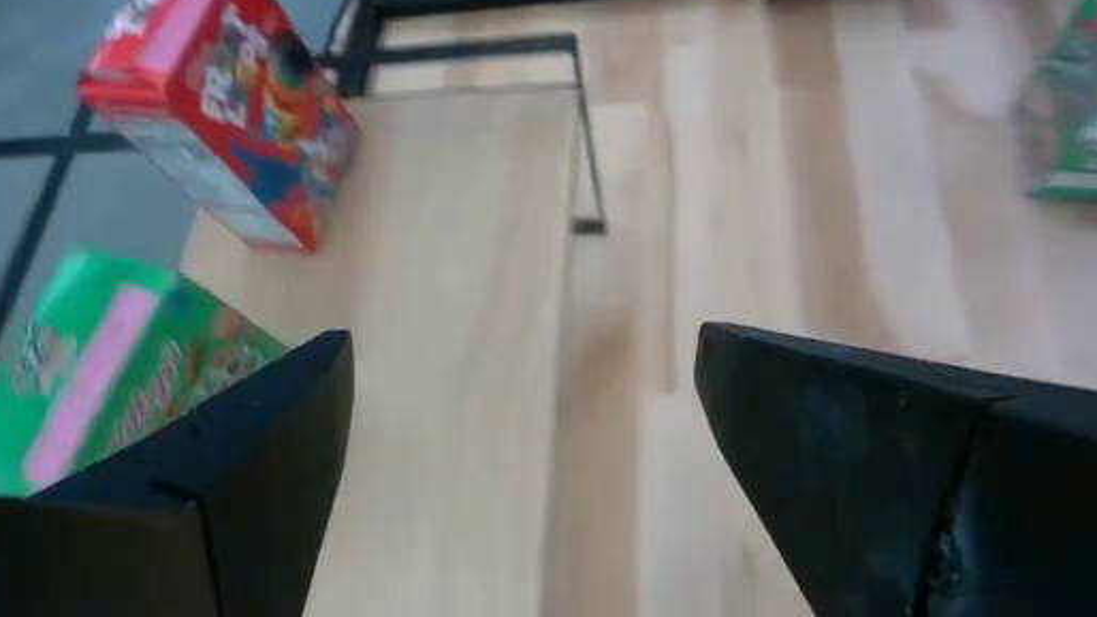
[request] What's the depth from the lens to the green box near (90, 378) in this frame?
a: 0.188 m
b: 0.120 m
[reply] a
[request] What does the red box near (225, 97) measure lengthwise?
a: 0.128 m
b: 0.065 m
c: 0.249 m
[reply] a
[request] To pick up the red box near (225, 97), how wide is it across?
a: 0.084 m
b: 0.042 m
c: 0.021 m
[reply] a
